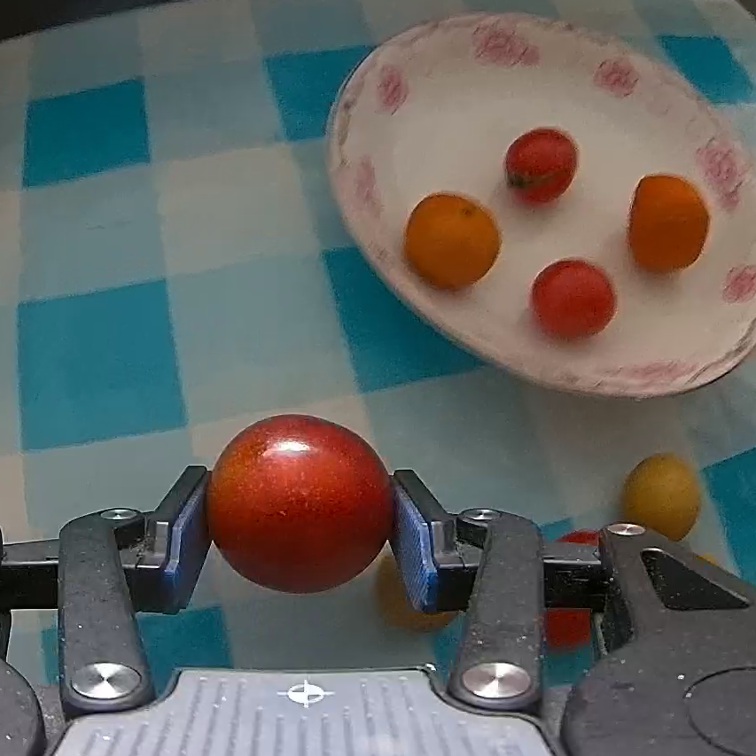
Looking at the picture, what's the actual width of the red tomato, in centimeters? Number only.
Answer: 3.8
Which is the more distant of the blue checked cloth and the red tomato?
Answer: blue checked cloth
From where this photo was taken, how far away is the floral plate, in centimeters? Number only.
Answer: 27.0
